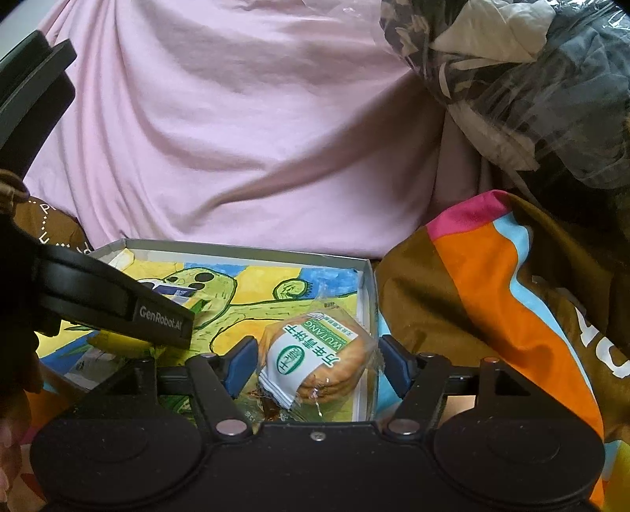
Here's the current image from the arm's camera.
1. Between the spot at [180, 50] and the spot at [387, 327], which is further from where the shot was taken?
the spot at [180, 50]
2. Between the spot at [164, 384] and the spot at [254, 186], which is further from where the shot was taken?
the spot at [254, 186]
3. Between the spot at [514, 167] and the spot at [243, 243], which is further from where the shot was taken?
the spot at [243, 243]
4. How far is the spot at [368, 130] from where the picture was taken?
The camera is 14.7 in from the spot at [368, 130].
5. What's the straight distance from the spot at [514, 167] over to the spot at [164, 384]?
approx 13.7 in
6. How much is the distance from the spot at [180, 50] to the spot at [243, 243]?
roughly 13.6 in
